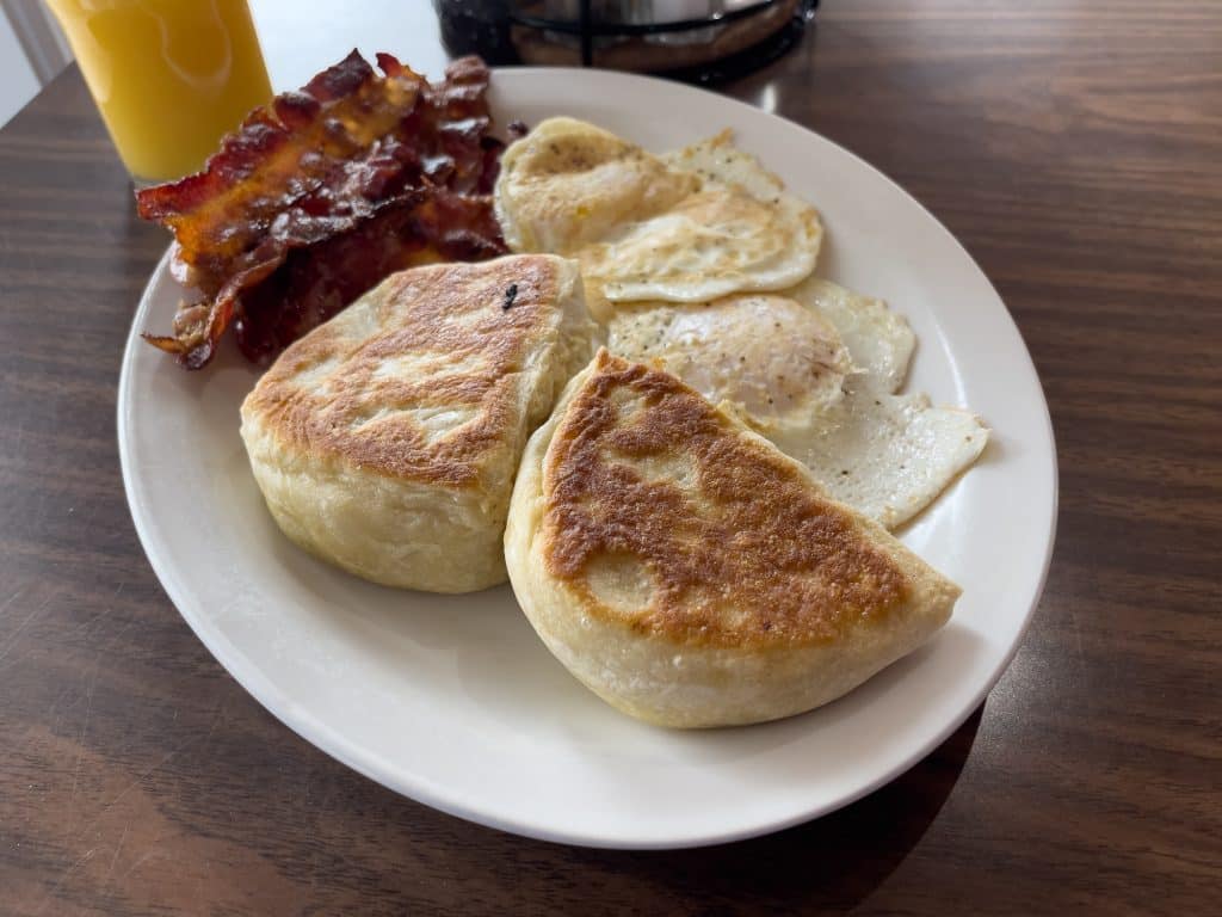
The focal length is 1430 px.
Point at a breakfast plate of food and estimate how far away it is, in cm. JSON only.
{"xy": [580, 450], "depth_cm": 38.5}
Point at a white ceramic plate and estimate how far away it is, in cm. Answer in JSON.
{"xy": [486, 657], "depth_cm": 40.0}
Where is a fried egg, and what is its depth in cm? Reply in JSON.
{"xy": [816, 391], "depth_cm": 45.4}
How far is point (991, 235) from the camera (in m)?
0.55
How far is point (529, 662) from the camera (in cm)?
39.8
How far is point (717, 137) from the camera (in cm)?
54.0
